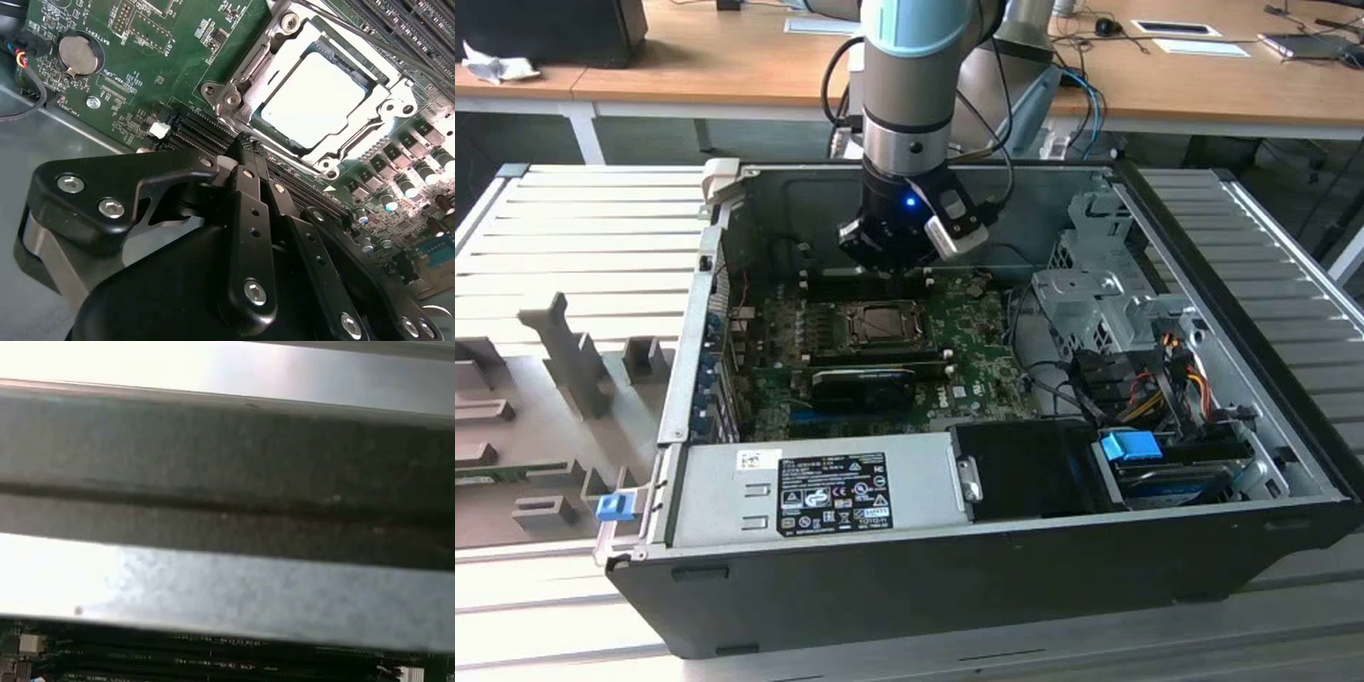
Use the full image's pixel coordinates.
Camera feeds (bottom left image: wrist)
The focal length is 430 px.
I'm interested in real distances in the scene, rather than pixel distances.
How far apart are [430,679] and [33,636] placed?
16.0 cm

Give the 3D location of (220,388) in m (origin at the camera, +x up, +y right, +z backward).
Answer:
(0.063, -0.003, -0.225)

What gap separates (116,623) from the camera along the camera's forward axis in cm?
3.5

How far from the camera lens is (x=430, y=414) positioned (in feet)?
0.700

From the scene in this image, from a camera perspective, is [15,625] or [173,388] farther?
[173,388]

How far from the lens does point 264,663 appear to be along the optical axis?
0.174 metres

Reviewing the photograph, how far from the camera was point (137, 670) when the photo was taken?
0.178 meters

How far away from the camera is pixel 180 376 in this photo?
22.8cm

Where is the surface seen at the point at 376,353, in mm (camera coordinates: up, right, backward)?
(82, 77, -221)

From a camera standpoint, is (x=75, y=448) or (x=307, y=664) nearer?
(x=75, y=448)

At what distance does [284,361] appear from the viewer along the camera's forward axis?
224 millimetres

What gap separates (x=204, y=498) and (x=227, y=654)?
153 mm

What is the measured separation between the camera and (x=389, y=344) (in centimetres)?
22.1

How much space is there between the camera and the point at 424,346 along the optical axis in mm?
219
